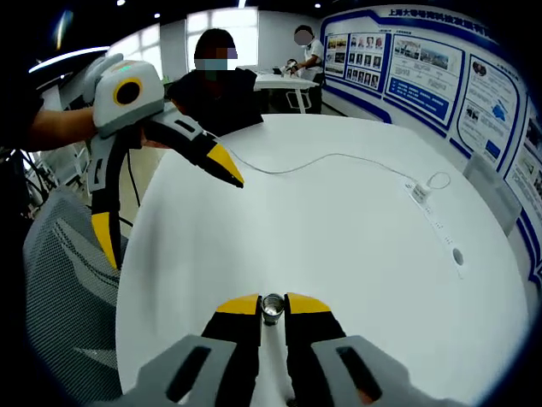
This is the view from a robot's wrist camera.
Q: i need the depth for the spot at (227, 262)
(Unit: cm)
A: 21.7 cm.
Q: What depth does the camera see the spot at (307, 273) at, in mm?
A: 208 mm.
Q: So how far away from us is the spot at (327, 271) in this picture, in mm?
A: 209 mm.
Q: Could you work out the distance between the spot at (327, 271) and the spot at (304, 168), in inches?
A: 9.0 in.
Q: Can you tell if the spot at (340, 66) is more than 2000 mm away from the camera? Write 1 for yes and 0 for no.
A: 1
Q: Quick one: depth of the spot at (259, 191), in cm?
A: 31.4 cm.
